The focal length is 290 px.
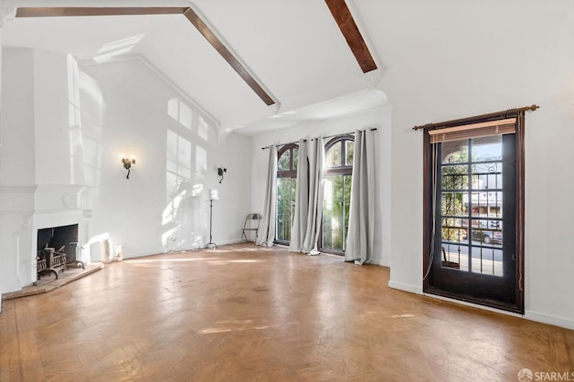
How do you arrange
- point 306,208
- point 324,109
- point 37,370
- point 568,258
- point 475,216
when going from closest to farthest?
1. point 37,370
2. point 568,258
3. point 475,216
4. point 324,109
5. point 306,208

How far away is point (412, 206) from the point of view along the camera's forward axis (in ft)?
13.4

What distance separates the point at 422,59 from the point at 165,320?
445 centimetres

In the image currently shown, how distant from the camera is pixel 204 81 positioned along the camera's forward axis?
6.28 meters

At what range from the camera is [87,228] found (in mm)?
5304

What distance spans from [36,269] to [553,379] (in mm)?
5891

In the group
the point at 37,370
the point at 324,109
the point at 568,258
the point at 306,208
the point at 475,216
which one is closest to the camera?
the point at 37,370

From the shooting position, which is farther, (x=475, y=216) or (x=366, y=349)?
(x=475, y=216)

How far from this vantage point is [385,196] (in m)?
5.75

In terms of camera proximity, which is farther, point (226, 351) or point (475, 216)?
point (475, 216)

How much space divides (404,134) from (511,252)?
1.93 m

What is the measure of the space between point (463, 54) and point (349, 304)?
3346 mm

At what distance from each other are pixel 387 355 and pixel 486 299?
6.20 feet

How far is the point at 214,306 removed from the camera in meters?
3.54

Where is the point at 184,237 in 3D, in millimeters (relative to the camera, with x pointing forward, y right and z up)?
(6930, -2414, -1085)

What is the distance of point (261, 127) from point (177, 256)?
359 cm

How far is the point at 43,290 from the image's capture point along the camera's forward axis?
401cm

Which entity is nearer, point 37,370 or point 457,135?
point 37,370

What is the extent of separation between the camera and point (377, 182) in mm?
5827

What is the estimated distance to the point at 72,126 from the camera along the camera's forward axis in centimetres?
480

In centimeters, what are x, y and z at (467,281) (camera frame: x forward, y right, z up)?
(370, 226, -114)

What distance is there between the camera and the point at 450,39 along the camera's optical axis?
3.59 metres

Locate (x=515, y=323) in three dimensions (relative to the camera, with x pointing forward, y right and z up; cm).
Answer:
(311, 242, -139)
